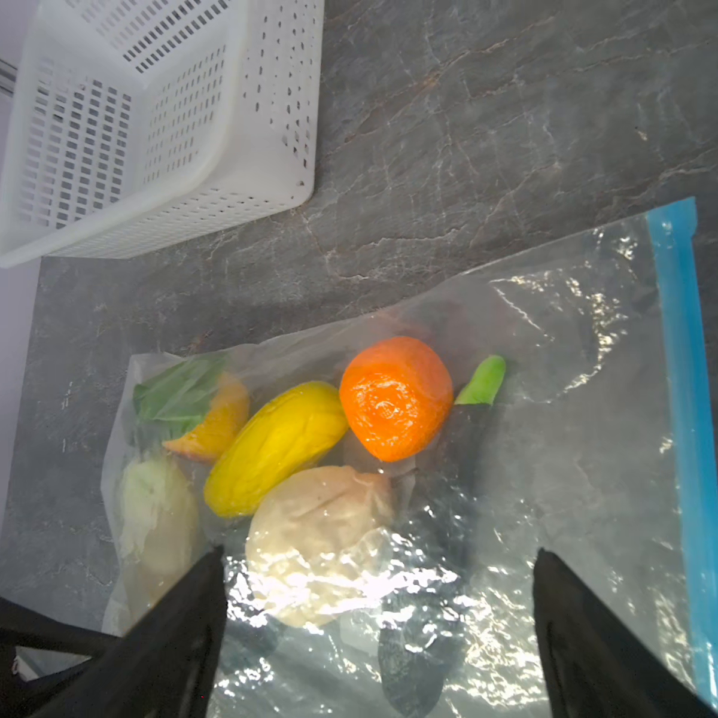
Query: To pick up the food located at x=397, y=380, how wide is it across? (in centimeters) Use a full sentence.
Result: The true width of the food located at x=397, y=380 is 5.6 centimeters.
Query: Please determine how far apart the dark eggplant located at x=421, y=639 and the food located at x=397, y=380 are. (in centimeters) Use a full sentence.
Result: The distance of the dark eggplant located at x=421, y=639 from the food located at x=397, y=380 is about 13.7 centimeters.
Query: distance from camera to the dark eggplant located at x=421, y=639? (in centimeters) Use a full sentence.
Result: The dark eggplant located at x=421, y=639 appears at a camera distance of 21.9 centimeters.
